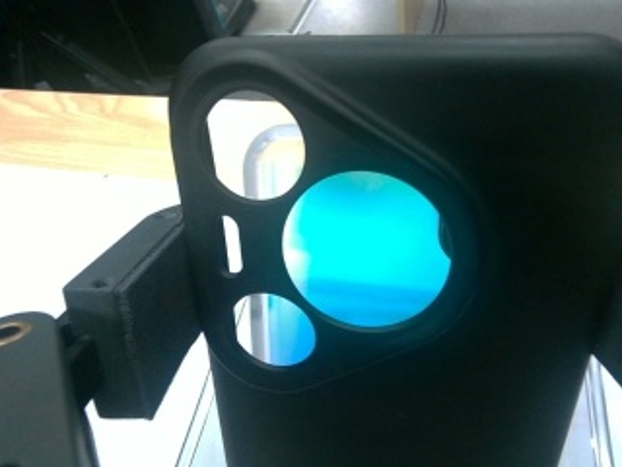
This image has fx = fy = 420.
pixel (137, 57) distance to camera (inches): 51.5
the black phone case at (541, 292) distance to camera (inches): 3.0
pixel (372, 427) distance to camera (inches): 3.7
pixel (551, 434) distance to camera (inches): 3.4
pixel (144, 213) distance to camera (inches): 10.3
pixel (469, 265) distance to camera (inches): 3.0
